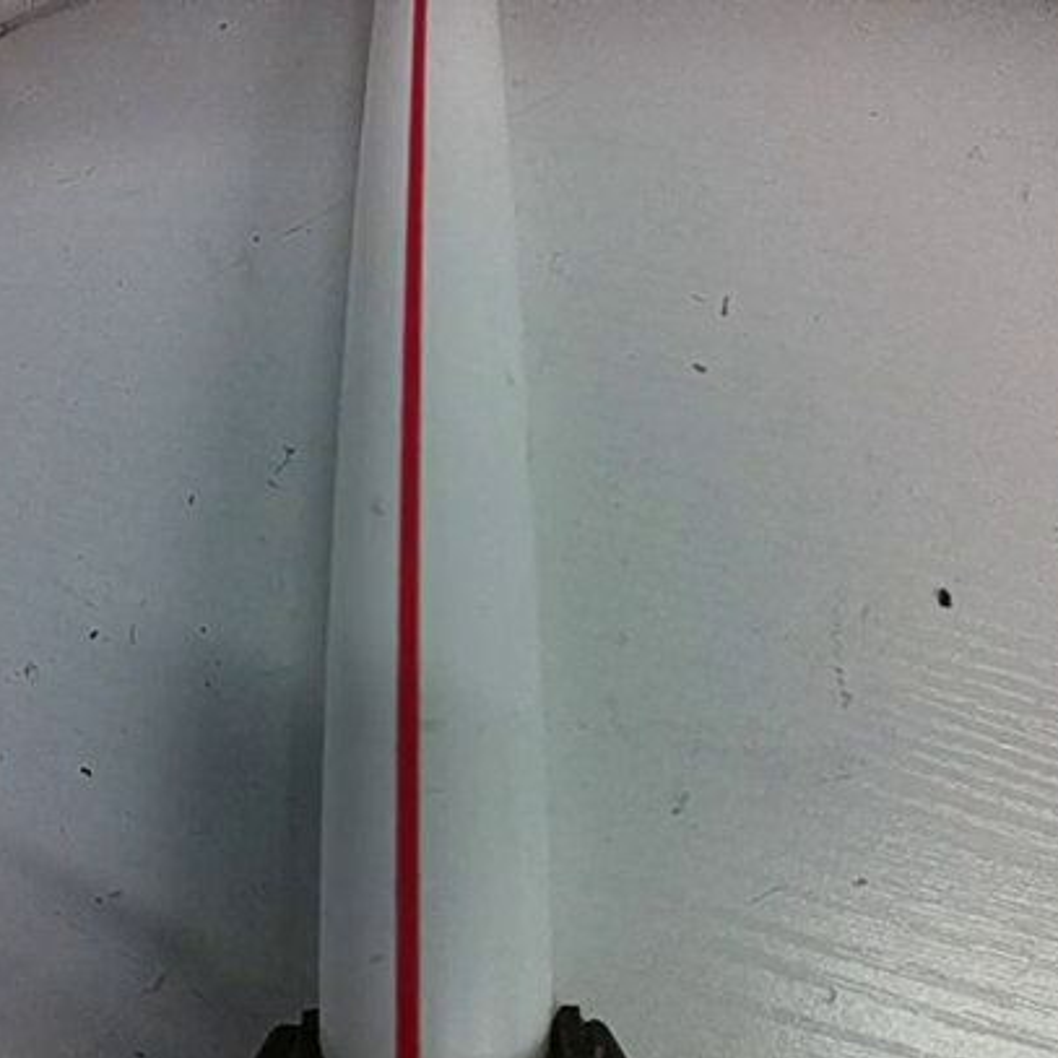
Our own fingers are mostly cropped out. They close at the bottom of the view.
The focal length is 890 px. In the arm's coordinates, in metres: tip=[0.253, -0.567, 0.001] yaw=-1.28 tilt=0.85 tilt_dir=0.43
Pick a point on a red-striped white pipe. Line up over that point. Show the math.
Red-striped white pipe: at (435, 994)
Where the gripper would land: (453, 1055)
Gap right in the image: about -0.002 m
Gap up in the image: about 0.007 m
Image right, in the arm's axes = (cos(yaw), sin(yaw)) = (cos(-1.28), sin(-1.28)) = (0.287, -0.958)
Image up, in the arm's axes = (-sin(yaw), cos(yaw)) = (0.958, 0.287)
Move = gap right * image right + gap up * image up = -0.002 * (0.287, -0.958) + 0.007 * (0.958, 0.287) = (0.006, 0.004) m
Goal = tip + move = (0.253, -0.567) + (0.006, 0.004) = (0.259, -0.563) m
Distance to move = sqrt(0.006^2 + 0.004^2) = 0.007 m
Lined up to begin with (within 0.02 m)? 0.007 < 0.02, so yes
